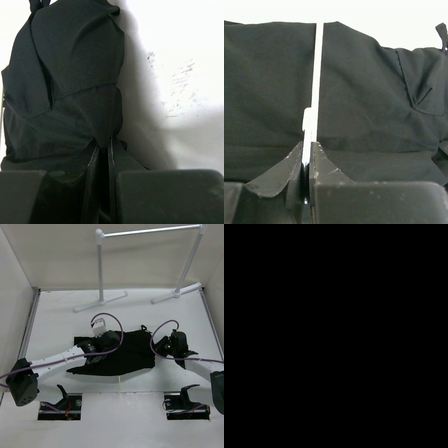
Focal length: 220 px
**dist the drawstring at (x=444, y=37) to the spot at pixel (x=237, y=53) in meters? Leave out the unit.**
0.295

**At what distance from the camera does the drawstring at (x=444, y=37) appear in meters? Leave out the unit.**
0.342

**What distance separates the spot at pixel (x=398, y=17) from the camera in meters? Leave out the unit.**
0.320

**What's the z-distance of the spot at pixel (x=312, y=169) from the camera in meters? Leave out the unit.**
0.095

